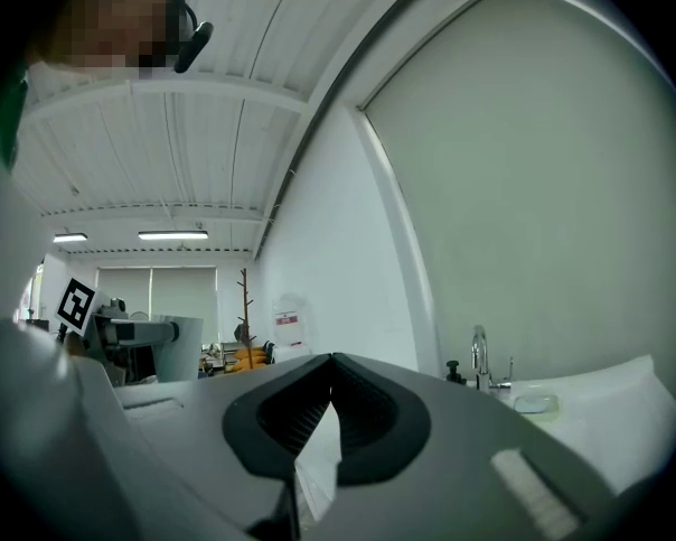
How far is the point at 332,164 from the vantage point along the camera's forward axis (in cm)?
128.7

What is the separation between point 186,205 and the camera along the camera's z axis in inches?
86.79

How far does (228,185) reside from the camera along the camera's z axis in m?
2.13

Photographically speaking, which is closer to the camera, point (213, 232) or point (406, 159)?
point (406, 159)

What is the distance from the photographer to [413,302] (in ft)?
2.48

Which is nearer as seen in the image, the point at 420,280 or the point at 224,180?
the point at 420,280

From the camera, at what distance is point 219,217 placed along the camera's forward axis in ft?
8.33

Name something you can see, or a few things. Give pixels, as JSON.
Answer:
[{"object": "tap", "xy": [479, 357]}]

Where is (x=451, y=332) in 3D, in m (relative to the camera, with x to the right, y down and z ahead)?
(0.511, 0.274, 0.656)

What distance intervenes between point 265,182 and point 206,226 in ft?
6.03

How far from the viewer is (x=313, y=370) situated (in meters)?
0.08

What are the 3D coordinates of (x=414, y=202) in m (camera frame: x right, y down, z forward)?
(0.411, -0.366, 0.831)

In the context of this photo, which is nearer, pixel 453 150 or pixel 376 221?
pixel 453 150

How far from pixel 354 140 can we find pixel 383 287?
1060mm

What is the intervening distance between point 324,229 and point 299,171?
1.06 meters

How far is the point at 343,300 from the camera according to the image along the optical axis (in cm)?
121.3

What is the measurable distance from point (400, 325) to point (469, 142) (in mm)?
942

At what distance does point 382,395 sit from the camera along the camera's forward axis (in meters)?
0.06
